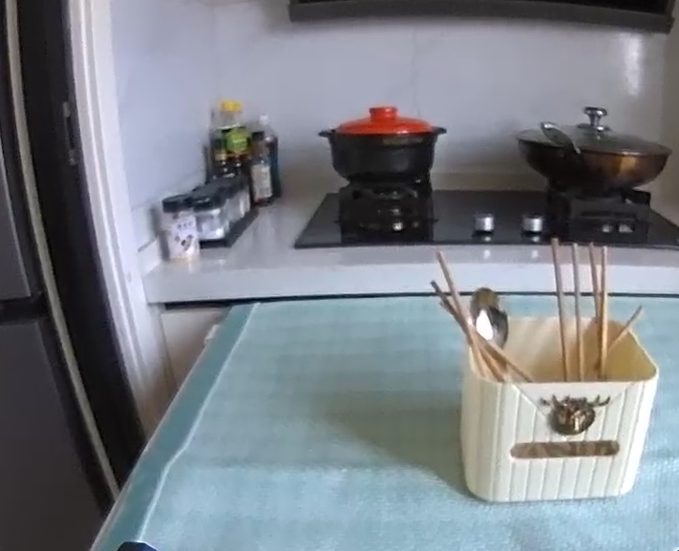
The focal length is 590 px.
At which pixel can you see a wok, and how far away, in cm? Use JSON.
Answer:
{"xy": [591, 156], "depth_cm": 92.8}

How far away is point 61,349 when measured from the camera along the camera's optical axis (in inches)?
36.51

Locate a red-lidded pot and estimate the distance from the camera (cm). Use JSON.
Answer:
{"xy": [381, 140], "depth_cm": 102.0}

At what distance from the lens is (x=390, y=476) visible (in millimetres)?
506

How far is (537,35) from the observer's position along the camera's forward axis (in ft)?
3.98

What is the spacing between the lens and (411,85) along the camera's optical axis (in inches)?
51.13

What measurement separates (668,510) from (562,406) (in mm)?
147

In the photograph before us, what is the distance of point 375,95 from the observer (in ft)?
4.32

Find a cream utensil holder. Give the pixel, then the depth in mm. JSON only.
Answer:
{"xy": [558, 423], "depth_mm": 421}

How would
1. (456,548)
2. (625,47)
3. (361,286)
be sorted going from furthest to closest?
1. (625,47)
2. (361,286)
3. (456,548)

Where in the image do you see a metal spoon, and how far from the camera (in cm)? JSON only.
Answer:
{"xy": [492, 316], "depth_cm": 50.9}

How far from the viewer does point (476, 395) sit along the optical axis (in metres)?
0.44

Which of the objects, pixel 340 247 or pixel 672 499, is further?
pixel 340 247

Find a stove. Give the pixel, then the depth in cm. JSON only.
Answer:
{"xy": [499, 217], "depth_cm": 107.8}

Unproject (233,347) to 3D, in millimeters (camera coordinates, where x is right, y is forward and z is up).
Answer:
(-141, 772, -92)

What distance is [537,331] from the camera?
0.52 meters

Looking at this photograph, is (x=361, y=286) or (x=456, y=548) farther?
(x=361, y=286)

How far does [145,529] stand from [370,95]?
1.09 metres

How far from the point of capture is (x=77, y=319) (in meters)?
0.88

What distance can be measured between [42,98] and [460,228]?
718 millimetres

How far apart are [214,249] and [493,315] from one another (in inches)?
24.31

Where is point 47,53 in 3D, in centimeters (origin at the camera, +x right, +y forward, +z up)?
(-42.3, 73.9, 33.4)
